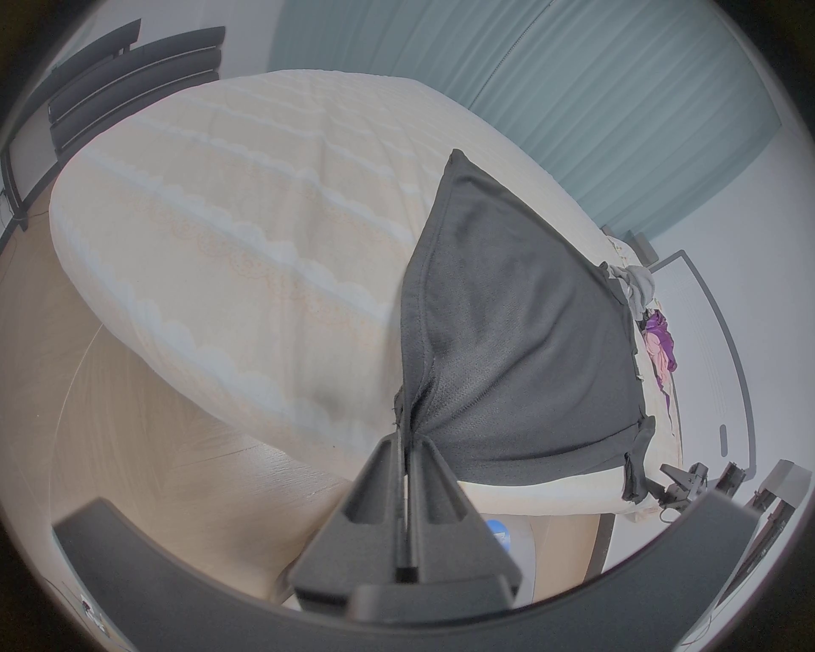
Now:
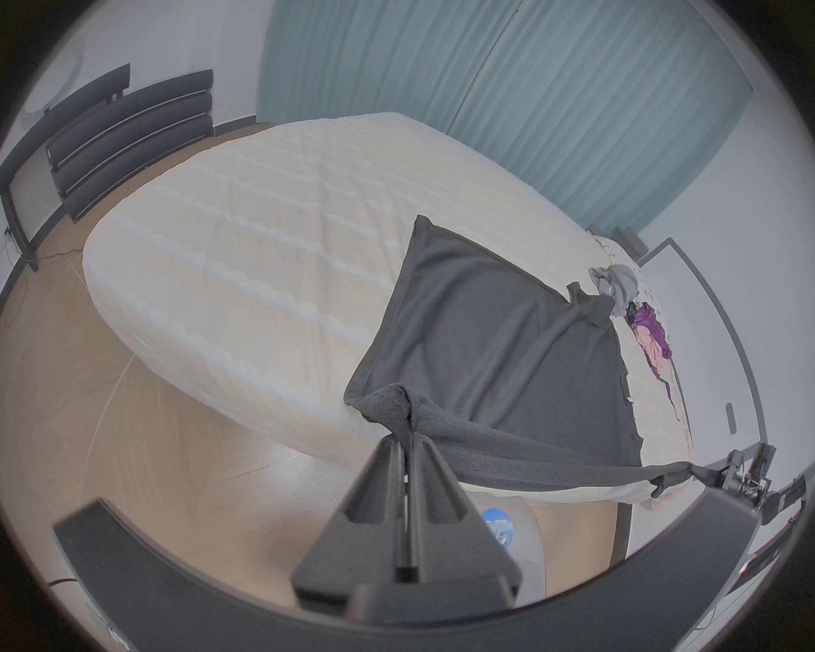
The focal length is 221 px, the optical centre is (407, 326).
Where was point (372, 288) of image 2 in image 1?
[380, 233]
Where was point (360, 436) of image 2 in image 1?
[347, 454]
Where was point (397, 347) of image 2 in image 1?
[412, 320]
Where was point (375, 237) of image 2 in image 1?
[388, 177]
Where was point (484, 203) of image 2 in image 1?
[509, 175]
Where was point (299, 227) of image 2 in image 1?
[291, 152]
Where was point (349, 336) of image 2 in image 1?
[340, 295]
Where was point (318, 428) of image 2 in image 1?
[282, 437]
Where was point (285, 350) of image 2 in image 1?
[236, 308]
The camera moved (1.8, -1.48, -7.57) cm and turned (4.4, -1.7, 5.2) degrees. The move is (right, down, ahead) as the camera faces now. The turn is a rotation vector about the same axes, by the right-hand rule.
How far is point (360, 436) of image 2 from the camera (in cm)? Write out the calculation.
Match in image 1: (347, 454)
Lens distortion: too large to triangulate
Depth by eye ~ 18.3 cm
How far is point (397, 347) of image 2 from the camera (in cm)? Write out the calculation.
Match in image 1: (412, 320)
Lens distortion: small
With the camera's turn undone = (412, 320) rotated by (-4.4, 1.7, -5.2) degrees = (419, 336)
Parallax in x = 419 - 397 = 22 px
Pixels from centre = 419 - 407 = 12 px
Depth = (focal length * move right - pixels from centre * move ahead) / parallax = (221 * 1.8 - 12 * (-7.57)) / 22 = (397.8 - (-90.84)) / 22 = 488.64 / 22 = 22.2 cm
